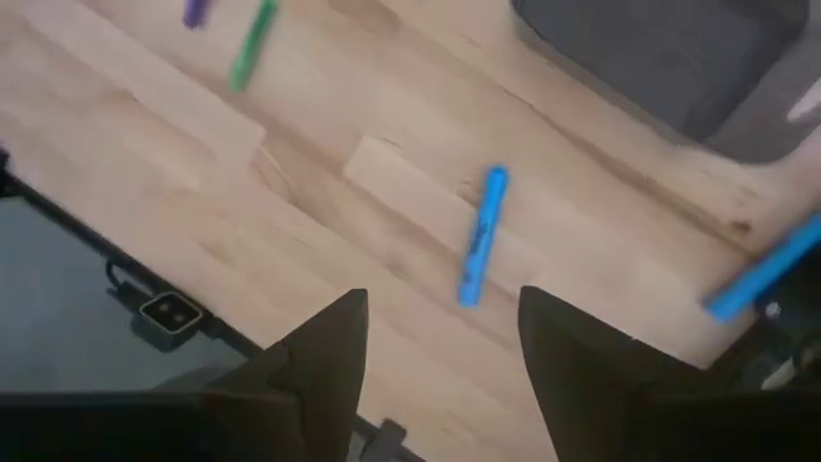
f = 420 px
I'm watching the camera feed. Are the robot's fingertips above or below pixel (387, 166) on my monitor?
Below
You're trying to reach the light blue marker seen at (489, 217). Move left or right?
Right
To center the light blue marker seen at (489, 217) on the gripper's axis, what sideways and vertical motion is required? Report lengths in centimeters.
Right 5.8 centimeters / down 5.3 centimeters
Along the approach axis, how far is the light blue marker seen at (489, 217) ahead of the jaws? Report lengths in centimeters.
About 23.3 centimeters
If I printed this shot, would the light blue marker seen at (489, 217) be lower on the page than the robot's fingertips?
No
